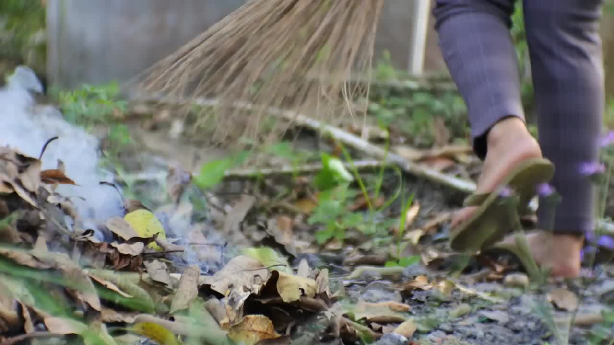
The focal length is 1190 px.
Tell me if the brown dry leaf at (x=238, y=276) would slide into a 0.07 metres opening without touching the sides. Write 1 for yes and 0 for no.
1

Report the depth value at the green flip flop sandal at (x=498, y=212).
2.07 metres

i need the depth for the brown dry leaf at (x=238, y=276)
1.89 metres

